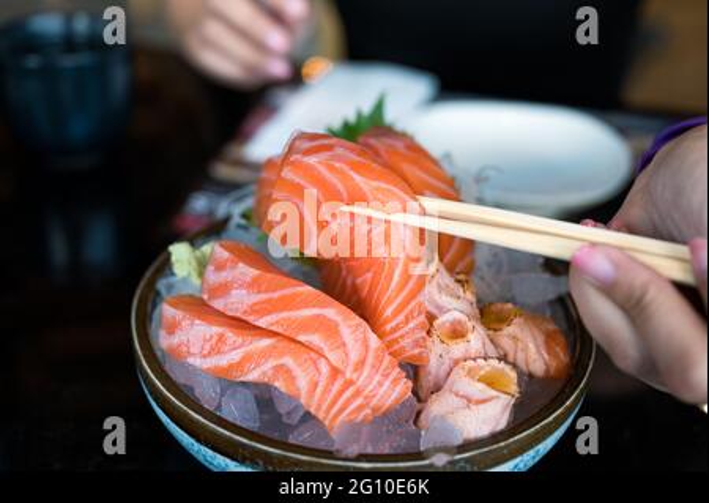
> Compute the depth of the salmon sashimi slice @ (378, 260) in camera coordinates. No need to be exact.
roughly 21 in
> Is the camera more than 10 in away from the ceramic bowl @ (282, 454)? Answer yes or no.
yes
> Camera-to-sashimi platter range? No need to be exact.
roughly 20 in
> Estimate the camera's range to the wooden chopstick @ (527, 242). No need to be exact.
roughly 20 in
